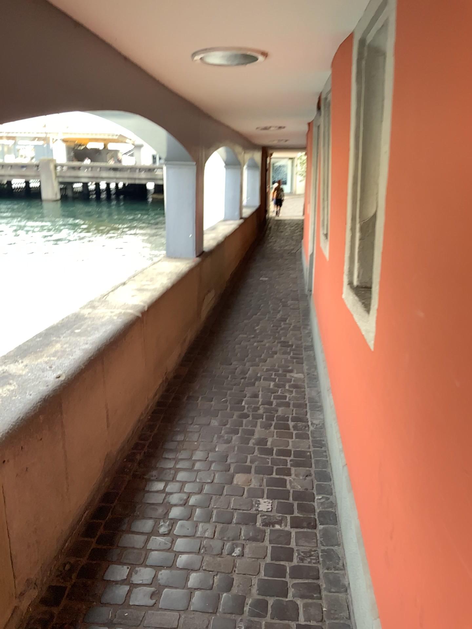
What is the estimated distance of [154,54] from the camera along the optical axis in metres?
2.60

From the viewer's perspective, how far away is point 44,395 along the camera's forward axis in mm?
1929

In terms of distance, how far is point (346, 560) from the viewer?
1862 millimetres

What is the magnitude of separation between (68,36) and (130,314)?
1454 mm

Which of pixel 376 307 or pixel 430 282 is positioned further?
pixel 376 307

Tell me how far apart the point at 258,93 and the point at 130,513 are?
10.0 feet

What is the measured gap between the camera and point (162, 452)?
2793 mm

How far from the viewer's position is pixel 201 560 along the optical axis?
204 cm

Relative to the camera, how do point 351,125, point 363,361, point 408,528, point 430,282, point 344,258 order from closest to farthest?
point 430,282
point 408,528
point 363,361
point 351,125
point 344,258

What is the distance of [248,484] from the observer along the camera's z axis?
253 centimetres

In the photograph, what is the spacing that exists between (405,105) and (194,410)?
2.43 metres

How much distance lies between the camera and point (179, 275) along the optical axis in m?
4.14

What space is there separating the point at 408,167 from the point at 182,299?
3096mm

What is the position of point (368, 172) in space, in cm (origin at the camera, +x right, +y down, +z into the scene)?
(56, -57, 219)

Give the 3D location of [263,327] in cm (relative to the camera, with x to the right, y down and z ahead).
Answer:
(26, 18, 492)

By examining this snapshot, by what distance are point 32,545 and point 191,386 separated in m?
1.88

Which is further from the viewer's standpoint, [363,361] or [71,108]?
[71,108]

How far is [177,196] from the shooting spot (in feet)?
15.9

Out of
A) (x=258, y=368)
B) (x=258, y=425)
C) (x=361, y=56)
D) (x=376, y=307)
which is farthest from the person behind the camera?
(x=258, y=368)

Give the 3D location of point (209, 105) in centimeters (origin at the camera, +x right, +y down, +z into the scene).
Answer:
(-22, -172, 448)

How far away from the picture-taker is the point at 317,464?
271 centimetres

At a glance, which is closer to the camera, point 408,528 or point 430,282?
point 430,282

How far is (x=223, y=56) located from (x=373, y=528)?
2.27 m
